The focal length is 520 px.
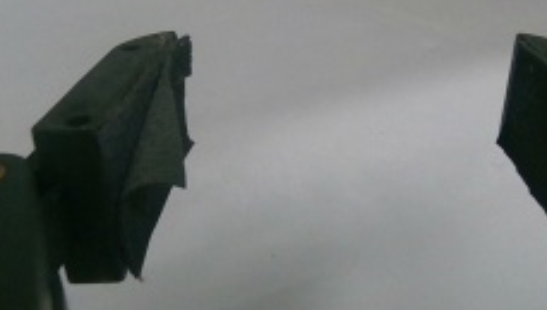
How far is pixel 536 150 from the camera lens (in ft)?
0.312

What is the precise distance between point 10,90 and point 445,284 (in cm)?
14.1

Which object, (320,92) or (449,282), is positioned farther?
(320,92)

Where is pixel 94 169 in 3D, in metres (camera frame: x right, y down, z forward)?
(-0.025, 0.002, 0.076)

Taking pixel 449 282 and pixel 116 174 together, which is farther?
pixel 449 282

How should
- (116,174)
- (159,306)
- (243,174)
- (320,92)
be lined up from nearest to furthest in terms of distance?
(116,174)
(159,306)
(243,174)
(320,92)

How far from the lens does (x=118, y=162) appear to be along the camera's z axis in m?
0.081

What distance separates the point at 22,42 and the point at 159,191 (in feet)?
0.365

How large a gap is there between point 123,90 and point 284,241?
0.236 ft

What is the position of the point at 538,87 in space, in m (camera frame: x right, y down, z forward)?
(0.049, -0.012, 0.092)

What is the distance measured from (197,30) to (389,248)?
0.338 feet

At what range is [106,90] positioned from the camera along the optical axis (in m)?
0.085

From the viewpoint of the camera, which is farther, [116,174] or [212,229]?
[212,229]

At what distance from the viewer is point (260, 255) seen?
0.140 metres

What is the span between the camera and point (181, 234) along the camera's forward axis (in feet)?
0.467

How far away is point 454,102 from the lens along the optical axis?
176 mm

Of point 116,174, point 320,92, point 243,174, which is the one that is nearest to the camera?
point 116,174

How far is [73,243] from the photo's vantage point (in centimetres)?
8.2

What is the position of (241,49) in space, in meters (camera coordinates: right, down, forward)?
(-0.011, -0.038, 0.185)

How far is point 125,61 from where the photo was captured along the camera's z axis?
9.5 cm

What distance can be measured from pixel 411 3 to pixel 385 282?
122mm

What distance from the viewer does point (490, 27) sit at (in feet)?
0.664

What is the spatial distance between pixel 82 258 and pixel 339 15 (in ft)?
0.483
